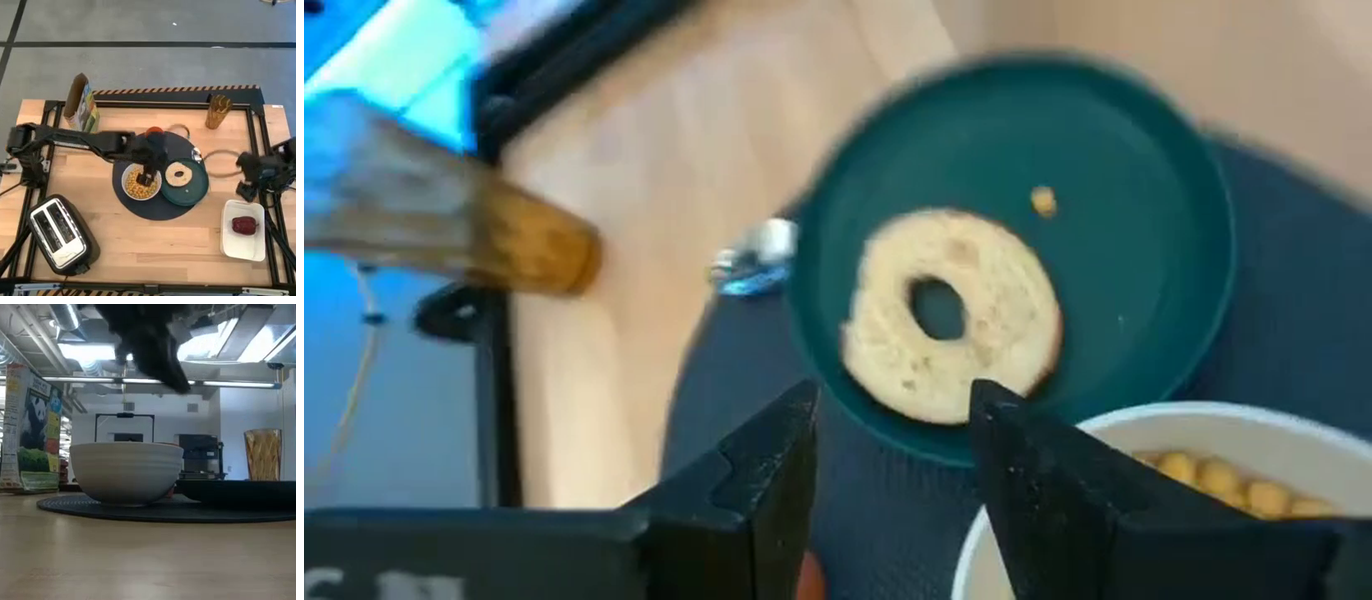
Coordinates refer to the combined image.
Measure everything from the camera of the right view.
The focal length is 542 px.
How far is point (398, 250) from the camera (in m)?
0.299
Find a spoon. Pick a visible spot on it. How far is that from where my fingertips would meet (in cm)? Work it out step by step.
Where the fingertips would meet: pixel (892, 400), depth ≈ 11.0 cm
Spoon: pixel (755, 258), depth ≈ 31.4 cm
Forward = object depth - fingertip depth = 31.4 - 11.0 = 20.4 cm
Right of the fingertips ≈ -6.1 cm
Down from the fingertips ≈ -4.6 cm
Distance = √(forward² + right² + down²) = √(20.4² + (-6.1)² + (-4.6)²) = 21.8 cm
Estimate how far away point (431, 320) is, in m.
0.422
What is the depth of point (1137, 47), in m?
0.266
